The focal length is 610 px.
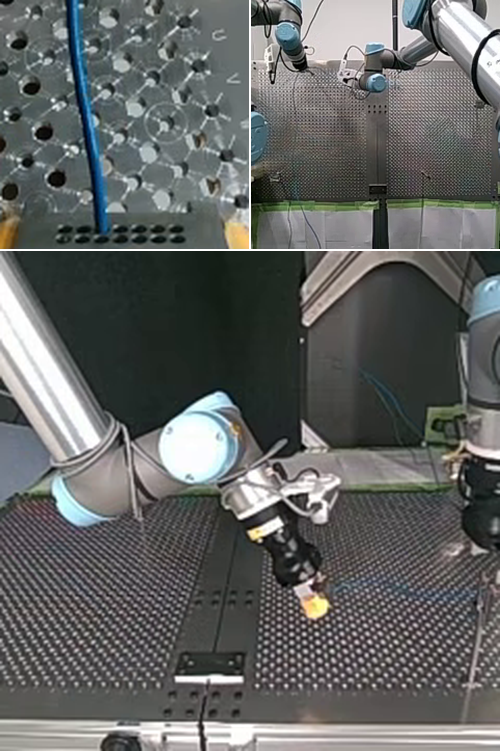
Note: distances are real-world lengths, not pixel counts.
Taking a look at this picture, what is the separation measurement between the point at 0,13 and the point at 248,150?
11.8cm

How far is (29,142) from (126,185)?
43 millimetres

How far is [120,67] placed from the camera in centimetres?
25.7

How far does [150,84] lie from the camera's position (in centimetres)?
25.6

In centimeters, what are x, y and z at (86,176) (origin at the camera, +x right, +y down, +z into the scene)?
(-1.6, 2.1, 24.6)

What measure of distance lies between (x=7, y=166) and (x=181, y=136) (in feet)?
0.24

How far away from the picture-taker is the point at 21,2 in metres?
0.26

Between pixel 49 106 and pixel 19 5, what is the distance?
0.04m

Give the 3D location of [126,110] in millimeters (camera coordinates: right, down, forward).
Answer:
(1, -6, 253)

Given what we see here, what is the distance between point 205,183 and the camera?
0.25 metres

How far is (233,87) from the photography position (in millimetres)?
259

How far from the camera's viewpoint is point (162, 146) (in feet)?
0.82

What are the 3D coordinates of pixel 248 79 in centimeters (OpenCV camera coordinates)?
(5.2, -1.9, 26.1)

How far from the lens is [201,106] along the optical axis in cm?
25.6

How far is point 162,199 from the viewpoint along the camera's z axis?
0.25 metres

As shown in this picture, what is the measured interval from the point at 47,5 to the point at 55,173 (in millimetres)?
71

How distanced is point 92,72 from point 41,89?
0.073ft

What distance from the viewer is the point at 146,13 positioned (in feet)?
0.86
